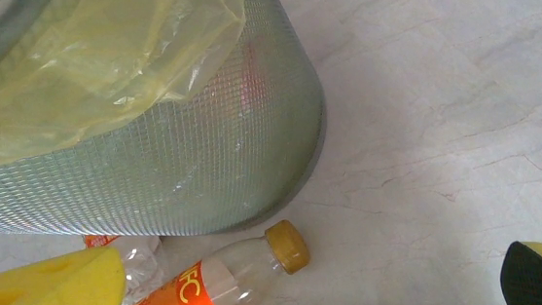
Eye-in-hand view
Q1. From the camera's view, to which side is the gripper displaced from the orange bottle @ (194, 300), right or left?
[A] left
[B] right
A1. B

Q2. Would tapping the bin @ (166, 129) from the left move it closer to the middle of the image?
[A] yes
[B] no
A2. A

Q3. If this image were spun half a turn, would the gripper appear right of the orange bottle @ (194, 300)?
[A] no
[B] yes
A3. A

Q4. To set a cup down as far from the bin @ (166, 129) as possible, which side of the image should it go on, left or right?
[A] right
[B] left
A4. A

